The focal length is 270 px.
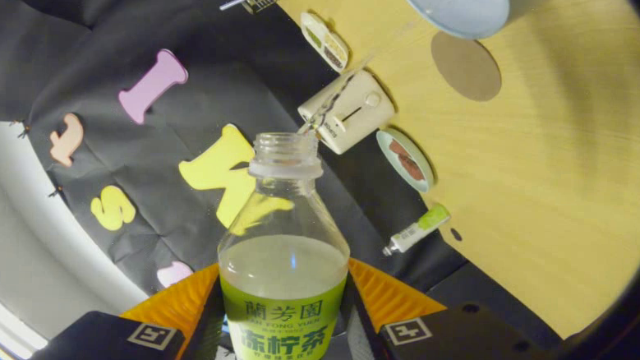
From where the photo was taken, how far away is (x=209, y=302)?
0.095 m

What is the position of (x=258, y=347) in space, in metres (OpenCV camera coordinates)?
(-0.025, 0.096, 0.102)

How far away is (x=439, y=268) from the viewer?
98.7 centimetres

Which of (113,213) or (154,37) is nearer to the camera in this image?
(154,37)

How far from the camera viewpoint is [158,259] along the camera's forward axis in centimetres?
86.3

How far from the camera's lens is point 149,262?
34.13 inches

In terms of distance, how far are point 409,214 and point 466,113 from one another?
0.650 metres

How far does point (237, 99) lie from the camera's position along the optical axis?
2.366 ft

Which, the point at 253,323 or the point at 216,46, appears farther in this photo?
the point at 216,46

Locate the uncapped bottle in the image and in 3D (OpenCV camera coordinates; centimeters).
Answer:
[283,262], at (-1.3, 3.7, 9.7)

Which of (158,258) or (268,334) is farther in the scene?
(158,258)

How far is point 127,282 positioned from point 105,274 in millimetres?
134

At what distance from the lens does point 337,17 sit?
1.320 ft

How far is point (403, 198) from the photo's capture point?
0.881m

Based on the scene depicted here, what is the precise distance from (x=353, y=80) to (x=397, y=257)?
2.605 feet

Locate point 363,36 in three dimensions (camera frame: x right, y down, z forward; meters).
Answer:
(0.086, -0.278, 0.390)

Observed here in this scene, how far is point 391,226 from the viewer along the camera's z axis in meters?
0.921

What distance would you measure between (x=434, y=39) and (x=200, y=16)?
72.4 cm
